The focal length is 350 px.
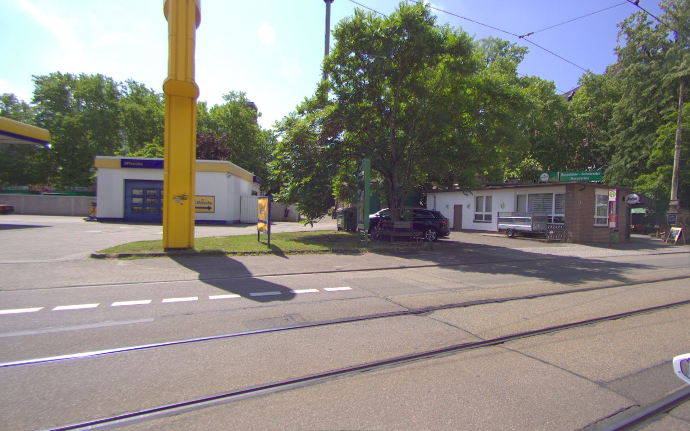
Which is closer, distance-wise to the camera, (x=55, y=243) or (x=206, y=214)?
(x=55, y=243)

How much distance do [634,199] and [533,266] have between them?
22.2 meters

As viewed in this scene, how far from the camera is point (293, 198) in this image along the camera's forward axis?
14.6 m

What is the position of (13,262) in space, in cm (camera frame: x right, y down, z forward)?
(-806, 103, 855)

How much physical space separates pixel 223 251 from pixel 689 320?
10.6 m

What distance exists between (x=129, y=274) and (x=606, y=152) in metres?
56.3

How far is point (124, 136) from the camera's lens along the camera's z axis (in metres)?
51.8

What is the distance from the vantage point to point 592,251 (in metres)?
16.2

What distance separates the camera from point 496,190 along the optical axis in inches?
986

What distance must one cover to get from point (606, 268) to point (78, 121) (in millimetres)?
55195

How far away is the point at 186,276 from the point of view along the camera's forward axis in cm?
791

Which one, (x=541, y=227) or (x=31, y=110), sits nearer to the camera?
(x=541, y=227)

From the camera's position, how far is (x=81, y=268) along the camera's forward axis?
27.1 ft

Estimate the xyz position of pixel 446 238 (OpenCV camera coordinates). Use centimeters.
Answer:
(527, 104, 1886)

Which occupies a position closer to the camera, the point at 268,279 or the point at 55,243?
the point at 268,279

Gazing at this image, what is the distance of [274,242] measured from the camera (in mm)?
12346

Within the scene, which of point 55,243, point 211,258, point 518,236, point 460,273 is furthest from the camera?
point 518,236

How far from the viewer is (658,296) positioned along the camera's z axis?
6.96m

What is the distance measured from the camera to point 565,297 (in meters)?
6.79

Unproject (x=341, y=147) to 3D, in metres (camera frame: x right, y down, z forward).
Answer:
(-0.35, -3.58, 18.78)

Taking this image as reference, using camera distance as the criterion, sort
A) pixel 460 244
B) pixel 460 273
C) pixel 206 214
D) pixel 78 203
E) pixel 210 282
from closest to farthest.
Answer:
1. pixel 210 282
2. pixel 460 273
3. pixel 460 244
4. pixel 206 214
5. pixel 78 203

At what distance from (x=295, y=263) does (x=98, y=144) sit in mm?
47008

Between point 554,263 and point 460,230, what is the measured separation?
1371 cm
